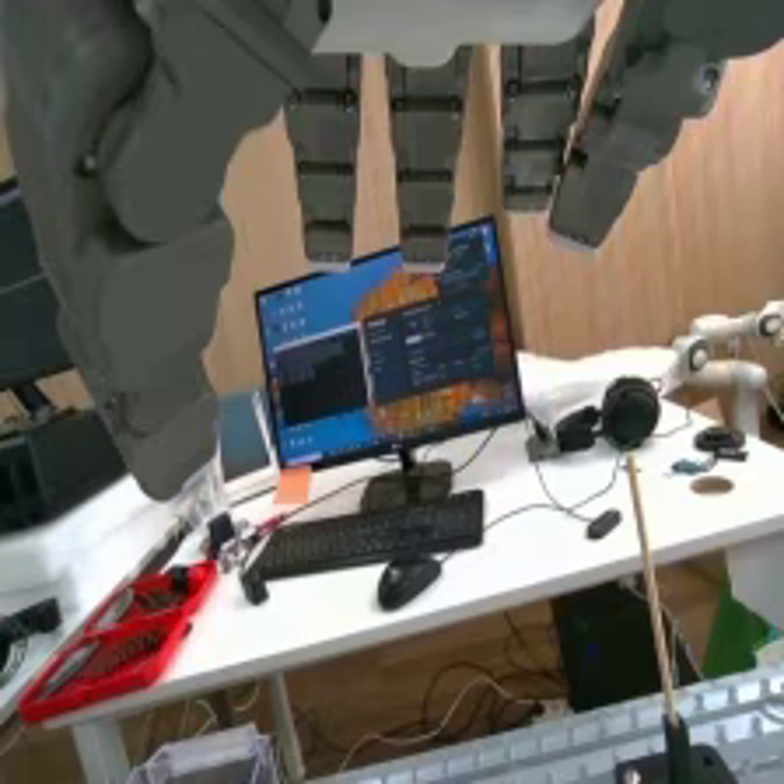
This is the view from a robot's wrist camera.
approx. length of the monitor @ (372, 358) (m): 0.532
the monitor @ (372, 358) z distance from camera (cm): 102.5
